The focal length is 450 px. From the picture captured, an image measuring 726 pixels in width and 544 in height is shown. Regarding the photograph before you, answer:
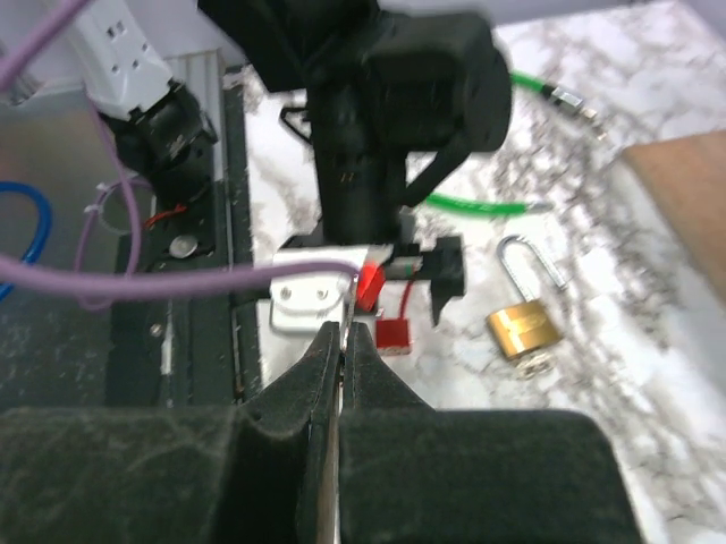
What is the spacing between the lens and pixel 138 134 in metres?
0.42

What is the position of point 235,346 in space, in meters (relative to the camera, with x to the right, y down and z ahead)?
(-0.131, 0.072, 0.446)

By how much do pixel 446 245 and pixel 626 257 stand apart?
25.3 cm

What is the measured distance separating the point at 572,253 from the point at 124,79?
465mm

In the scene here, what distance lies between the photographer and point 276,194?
1.772 feet

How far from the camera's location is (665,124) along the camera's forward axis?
0.57m

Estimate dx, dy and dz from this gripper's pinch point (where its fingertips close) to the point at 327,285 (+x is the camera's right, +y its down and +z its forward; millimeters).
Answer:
(-14, -14, 83)

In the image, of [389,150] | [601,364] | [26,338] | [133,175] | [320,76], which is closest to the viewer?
[320,76]

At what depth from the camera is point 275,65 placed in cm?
23.2

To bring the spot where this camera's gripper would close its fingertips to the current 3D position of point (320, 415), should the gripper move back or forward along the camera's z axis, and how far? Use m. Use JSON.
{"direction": "back", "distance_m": 0.074}

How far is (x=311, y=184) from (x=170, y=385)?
277 mm

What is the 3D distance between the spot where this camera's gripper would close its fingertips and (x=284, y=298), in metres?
0.09

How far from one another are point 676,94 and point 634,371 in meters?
0.42

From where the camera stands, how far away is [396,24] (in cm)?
23.2

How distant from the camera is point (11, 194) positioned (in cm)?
55.9

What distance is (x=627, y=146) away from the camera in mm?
538

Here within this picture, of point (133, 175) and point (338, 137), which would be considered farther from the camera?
point (133, 175)

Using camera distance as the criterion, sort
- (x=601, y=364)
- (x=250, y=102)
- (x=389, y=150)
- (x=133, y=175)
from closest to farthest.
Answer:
1. (x=389, y=150)
2. (x=601, y=364)
3. (x=133, y=175)
4. (x=250, y=102)

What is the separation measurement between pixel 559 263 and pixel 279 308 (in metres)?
0.35

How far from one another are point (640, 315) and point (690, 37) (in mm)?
500

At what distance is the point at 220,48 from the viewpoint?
0.70 m

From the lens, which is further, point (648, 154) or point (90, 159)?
point (90, 159)

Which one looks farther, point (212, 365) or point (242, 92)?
point (242, 92)

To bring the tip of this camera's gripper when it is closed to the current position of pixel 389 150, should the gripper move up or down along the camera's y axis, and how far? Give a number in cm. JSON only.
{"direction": "up", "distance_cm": 9.2}

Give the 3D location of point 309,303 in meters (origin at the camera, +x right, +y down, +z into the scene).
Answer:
(-0.029, 0.015, 0.228)

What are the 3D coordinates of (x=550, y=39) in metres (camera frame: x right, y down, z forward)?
(0.283, -0.360, 0.675)

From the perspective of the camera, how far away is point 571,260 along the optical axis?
1.545ft
